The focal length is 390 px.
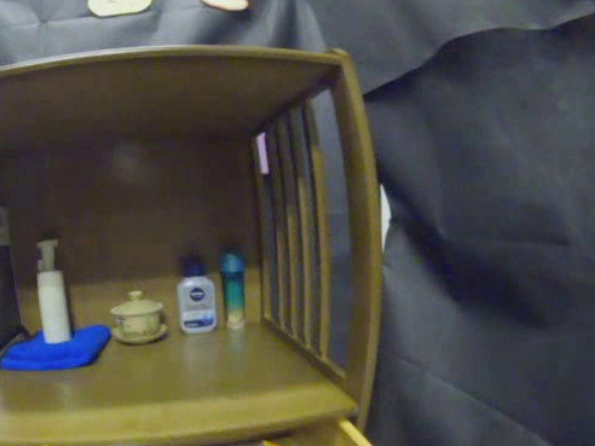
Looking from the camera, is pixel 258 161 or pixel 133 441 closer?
pixel 133 441

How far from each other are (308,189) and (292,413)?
30.6cm

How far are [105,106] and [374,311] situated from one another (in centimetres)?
37.8

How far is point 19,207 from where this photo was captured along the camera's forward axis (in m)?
0.514

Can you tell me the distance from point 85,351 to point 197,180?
360mm

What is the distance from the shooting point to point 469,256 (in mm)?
804

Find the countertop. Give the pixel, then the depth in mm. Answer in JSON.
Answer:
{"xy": [151, 397], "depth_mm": 348}

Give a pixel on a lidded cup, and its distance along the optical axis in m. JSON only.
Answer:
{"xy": [138, 317], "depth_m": 0.514}

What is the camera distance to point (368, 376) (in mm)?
345

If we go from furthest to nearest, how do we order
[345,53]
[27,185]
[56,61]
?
[27,185], [345,53], [56,61]

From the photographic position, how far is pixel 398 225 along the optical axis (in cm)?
102.0

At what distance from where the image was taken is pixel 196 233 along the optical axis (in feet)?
2.064

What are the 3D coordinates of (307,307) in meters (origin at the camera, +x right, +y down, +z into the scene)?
(0.015, 0.118, 0.477)

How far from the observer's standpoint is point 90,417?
289 millimetres

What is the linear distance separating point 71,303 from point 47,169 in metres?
0.265

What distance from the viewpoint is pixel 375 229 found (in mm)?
339

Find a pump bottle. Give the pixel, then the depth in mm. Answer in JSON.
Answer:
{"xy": [51, 291], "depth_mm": 492}

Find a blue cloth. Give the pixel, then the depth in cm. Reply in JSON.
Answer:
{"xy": [58, 349], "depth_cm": 42.8}

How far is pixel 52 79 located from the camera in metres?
0.286

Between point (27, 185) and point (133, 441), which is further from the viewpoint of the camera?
point (27, 185)

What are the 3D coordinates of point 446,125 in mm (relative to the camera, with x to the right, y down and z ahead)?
(359, -266, 816)
